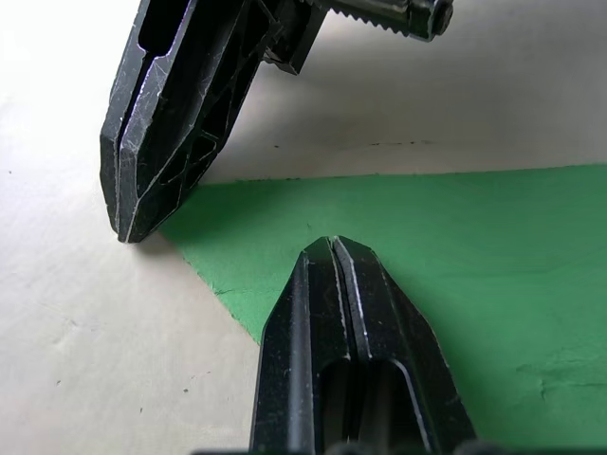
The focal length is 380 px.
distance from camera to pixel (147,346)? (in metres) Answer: 0.100 m
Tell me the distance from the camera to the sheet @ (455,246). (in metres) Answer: 0.107 m
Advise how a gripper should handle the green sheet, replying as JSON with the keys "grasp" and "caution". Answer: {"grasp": "pinch it gently at an edge or corner", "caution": "avoid creasing or tearing it"}
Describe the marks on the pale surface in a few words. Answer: Small dark specks and faint smudges
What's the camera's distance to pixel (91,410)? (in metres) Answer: 0.093 m
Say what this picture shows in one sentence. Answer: Two black gripper-like tools with pointed jaws are near a flat green sheet lying on a pale, slightly marked surface.
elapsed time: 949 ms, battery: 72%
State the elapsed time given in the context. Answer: The elapsed time is 949 ms.
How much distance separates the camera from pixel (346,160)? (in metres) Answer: 0.124 m
